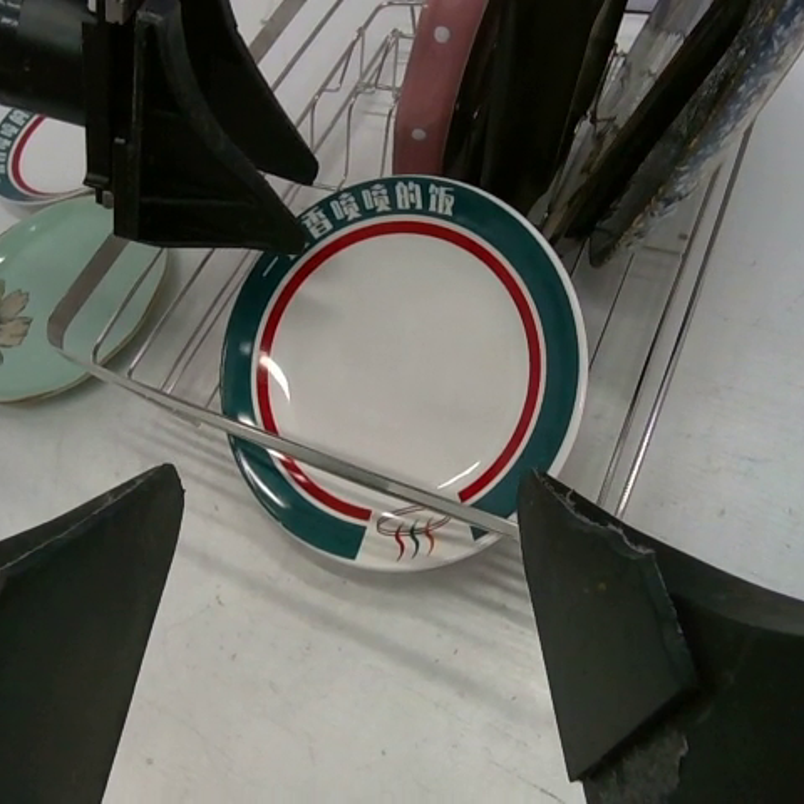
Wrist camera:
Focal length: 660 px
The rack located at (637, 302): which way does the white teal-rimmed plate located at (414, 347) have to move to get there, right or left? -> right
Does a forward translation of 43 cm leave the gripper's fingertips short of the point level with the rack located at (637, 302)? Answer yes or no. -> no
